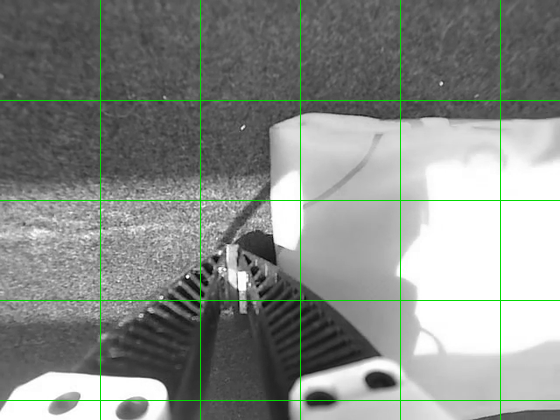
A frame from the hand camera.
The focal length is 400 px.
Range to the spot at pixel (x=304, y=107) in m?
0.122
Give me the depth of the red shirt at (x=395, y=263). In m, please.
0.131
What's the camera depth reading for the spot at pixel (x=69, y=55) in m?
0.115
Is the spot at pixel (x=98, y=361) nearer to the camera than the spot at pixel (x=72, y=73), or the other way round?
spot at pixel (x=98, y=361)
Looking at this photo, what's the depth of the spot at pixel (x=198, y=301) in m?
0.101
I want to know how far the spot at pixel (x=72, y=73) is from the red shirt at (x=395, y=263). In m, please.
0.116
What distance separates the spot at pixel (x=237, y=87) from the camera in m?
0.120
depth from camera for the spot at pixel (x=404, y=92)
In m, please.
0.120
